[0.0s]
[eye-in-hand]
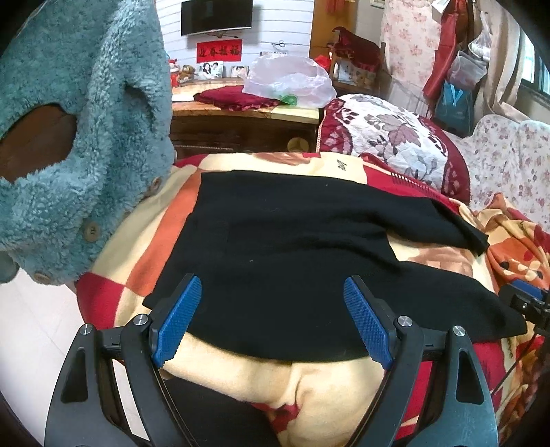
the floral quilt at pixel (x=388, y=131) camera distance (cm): 48.4
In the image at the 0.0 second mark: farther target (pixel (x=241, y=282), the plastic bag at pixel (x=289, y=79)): plastic bag at pixel (x=289, y=79)
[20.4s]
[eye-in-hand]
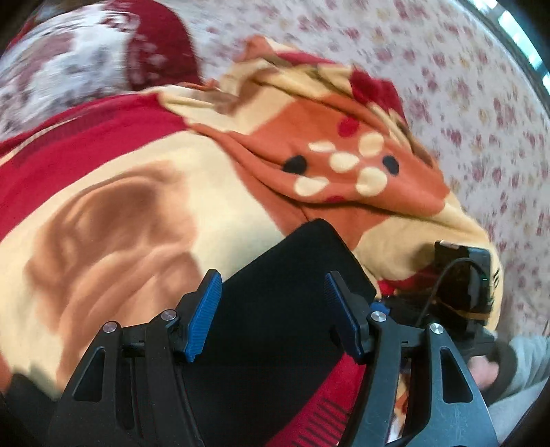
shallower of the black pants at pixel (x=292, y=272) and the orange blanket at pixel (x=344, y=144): black pants
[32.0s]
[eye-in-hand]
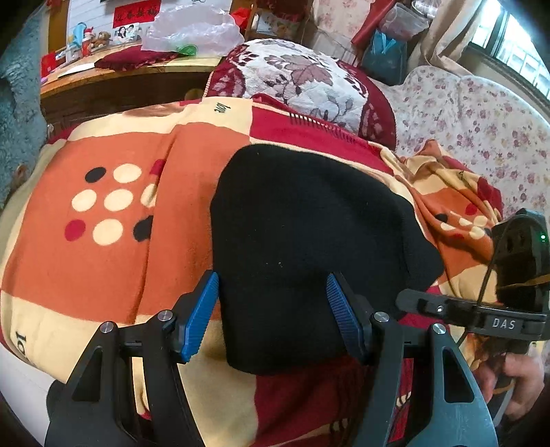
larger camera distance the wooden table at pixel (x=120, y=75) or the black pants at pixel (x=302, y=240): wooden table
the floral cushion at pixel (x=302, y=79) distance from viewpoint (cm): 41.1
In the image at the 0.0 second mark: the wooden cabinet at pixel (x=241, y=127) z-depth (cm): 73.7
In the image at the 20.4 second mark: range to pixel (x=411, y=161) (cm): 21.9
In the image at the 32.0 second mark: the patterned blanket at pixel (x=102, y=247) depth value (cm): 15.5
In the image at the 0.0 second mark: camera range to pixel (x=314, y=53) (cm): 137.7
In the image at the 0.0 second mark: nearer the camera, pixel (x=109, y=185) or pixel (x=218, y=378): pixel (x=218, y=378)
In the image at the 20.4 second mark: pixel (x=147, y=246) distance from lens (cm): 14.5
